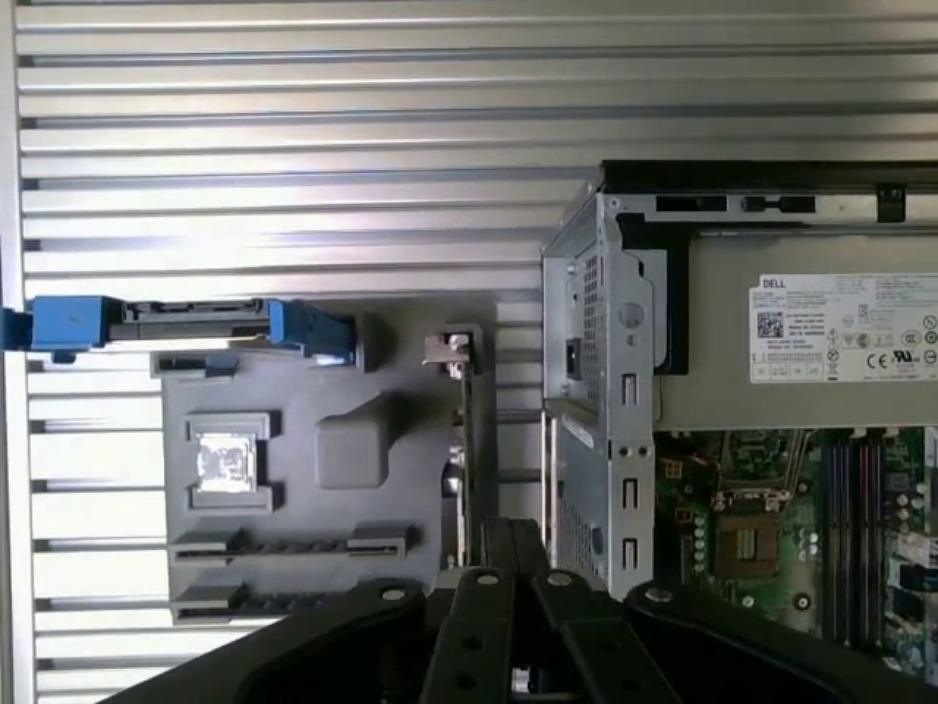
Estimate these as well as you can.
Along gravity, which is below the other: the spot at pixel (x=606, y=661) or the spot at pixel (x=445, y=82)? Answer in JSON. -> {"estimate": "spot at pixel (x=445, y=82)"}
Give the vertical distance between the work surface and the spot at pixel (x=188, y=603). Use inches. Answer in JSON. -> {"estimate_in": 1.2}
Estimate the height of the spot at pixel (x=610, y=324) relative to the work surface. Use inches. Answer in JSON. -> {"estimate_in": 6.7}
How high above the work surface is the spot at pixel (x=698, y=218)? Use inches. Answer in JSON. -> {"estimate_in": 6.4}
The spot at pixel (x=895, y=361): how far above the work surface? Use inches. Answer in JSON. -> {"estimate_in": 6.0}
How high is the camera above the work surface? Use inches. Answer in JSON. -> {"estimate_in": 14.9}
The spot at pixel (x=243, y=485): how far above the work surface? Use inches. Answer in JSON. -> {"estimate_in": 0.7}
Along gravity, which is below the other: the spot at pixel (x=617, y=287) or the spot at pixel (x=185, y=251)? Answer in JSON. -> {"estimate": "spot at pixel (x=185, y=251)"}
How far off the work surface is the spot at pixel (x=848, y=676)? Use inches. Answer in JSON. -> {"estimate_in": 11.8}
